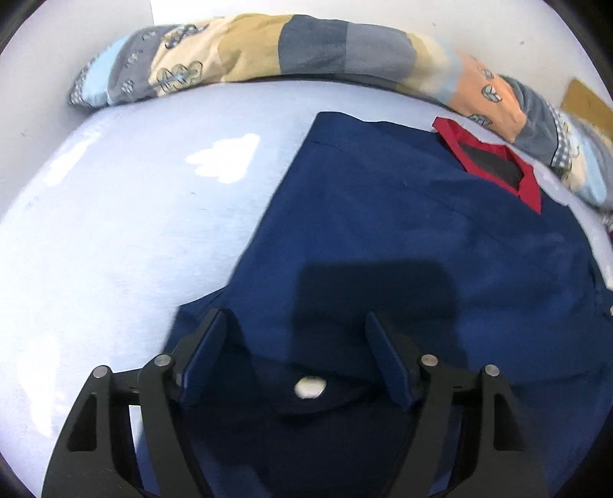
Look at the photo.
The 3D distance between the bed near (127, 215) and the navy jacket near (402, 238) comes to 9.2 inches.
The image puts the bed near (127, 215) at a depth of 7.2 inches.
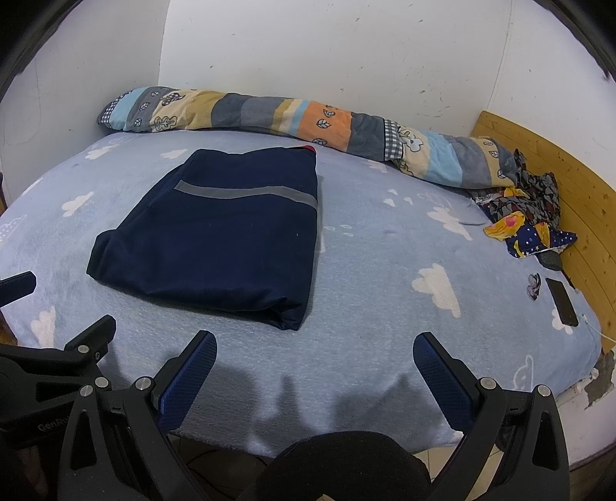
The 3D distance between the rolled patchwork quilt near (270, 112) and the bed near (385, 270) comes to 25.1 inches.
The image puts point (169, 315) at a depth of 8.3 inches.
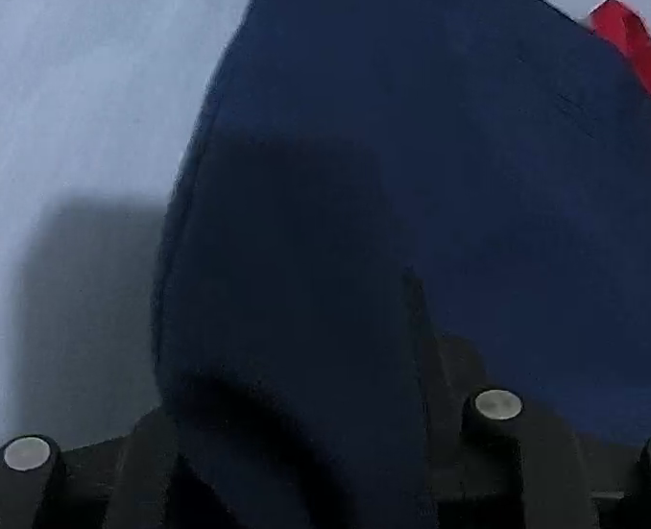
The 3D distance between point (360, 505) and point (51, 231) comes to 4.3 inches.
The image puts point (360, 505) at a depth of 2.7 inches.
